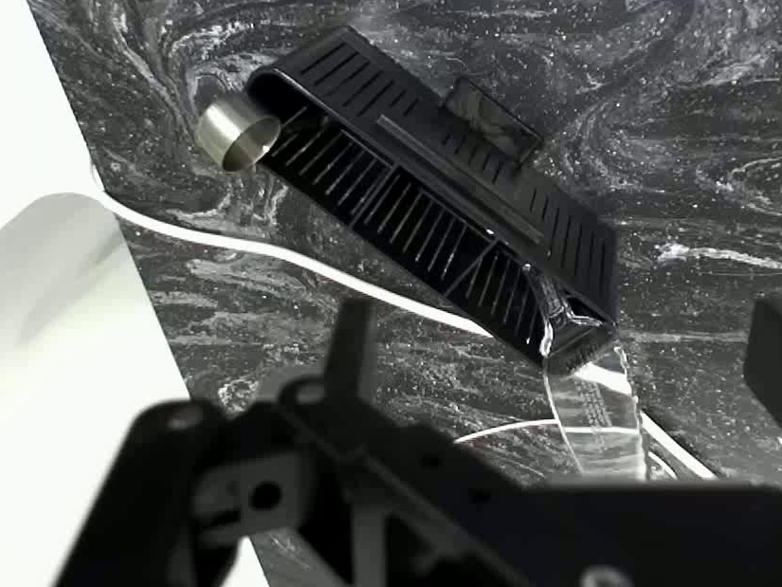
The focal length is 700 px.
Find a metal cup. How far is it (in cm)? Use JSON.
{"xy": [226, 124], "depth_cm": 38.6}
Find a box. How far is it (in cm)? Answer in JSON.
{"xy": [461, 174], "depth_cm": 42.2}
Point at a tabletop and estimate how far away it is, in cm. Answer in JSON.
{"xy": [764, 190], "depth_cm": 47.1}
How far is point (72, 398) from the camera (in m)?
0.66
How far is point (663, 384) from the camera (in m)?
0.56
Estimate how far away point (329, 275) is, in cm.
58.8
